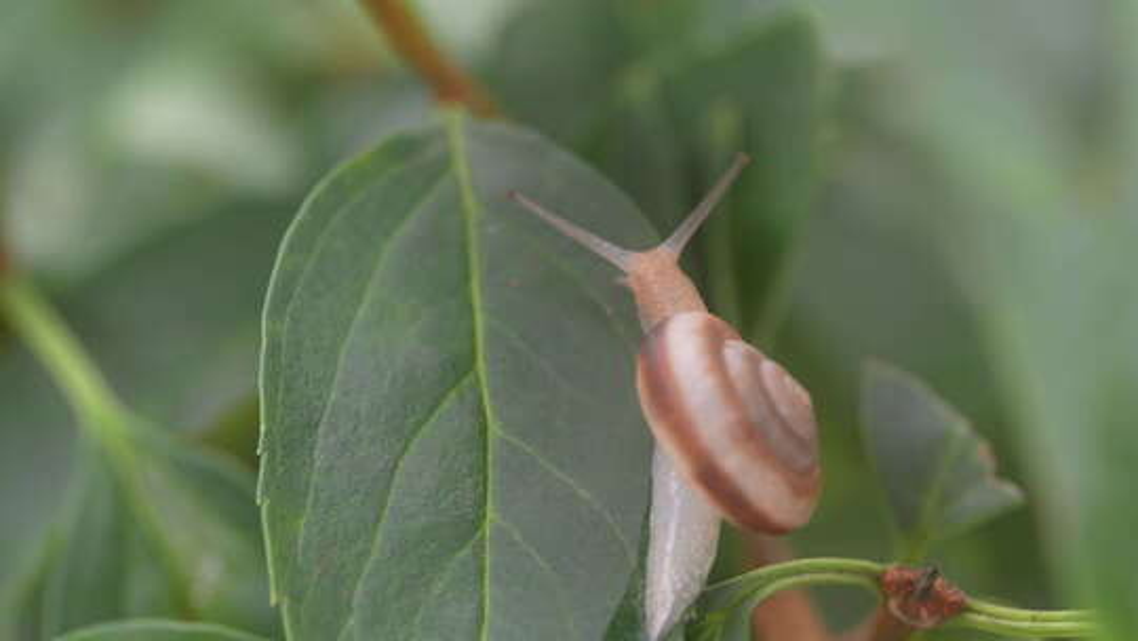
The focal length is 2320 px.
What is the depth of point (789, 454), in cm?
14.6
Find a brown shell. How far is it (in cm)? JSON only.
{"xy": [732, 422], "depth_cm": 14.7}
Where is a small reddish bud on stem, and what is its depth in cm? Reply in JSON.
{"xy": [921, 595], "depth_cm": 13.4}
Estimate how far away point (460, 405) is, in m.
0.145
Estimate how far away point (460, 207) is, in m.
0.159
